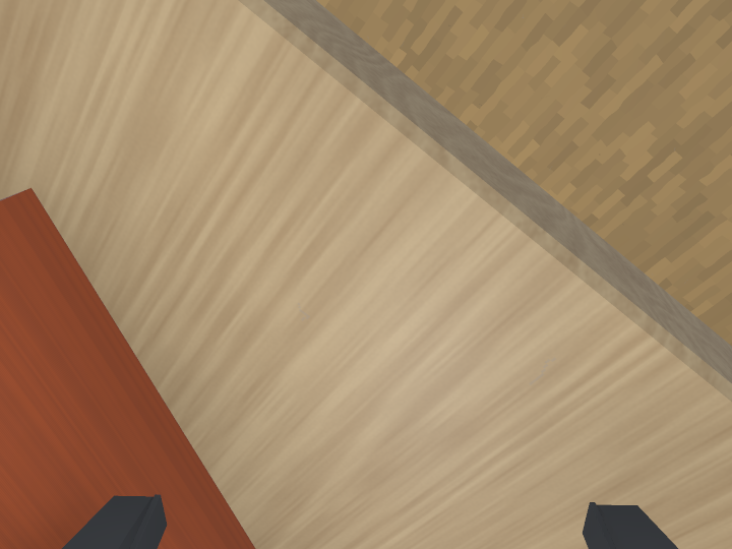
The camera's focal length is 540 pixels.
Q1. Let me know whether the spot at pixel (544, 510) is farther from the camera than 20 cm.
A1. No

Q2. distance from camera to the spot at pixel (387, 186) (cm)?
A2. 9.2 cm

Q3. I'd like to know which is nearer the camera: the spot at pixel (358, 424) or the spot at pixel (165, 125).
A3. The spot at pixel (165, 125)

